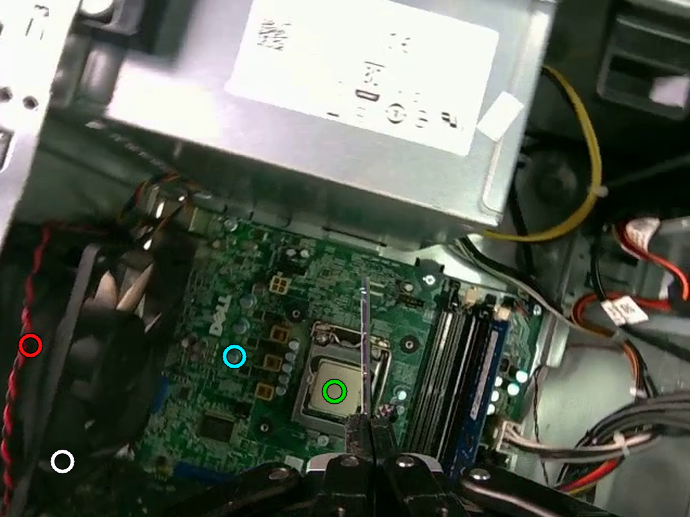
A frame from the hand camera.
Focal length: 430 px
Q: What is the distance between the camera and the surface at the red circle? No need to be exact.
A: As far as I can tell, the surface at the red circle is 13 centimeters from the camera.
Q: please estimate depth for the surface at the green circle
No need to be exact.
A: The camera is separated from the surface at the green circle by 27 centimeters.
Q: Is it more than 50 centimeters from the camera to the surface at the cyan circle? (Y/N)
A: N
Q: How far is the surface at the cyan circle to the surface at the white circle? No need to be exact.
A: The vector from the surface at the cyan circle to the surface at the white circle has a length of 12 centimeters.
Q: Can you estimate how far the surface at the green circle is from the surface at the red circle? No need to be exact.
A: A string stretched from the surface at the red circle to the surface at the green circle would measure 18 centimeters.
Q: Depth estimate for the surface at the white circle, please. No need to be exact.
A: In camera coordinates, the surface at the white circle has a depth of 16 centimeters.
